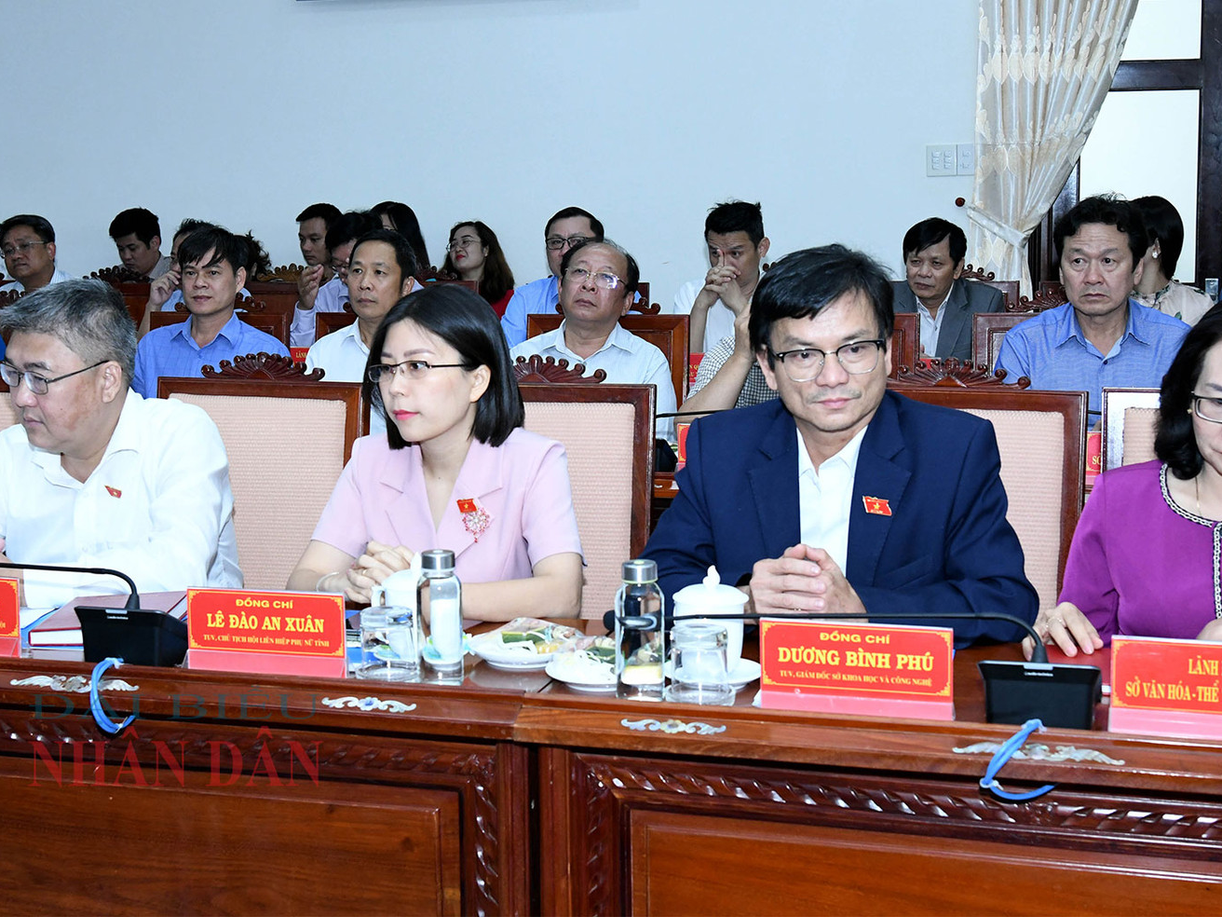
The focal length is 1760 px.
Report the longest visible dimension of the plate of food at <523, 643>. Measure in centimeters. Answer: Best guess, 14.7 centimeters.
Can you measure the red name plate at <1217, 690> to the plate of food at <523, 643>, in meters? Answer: Looks like 0.804 meters.
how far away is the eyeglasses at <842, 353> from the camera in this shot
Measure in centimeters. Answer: 253.9 centimeters from the camera.
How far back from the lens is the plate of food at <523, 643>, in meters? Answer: Maybe 2.192 meters.
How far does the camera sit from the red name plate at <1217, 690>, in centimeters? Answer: It's roughly 187.6 centimeters from the lens.
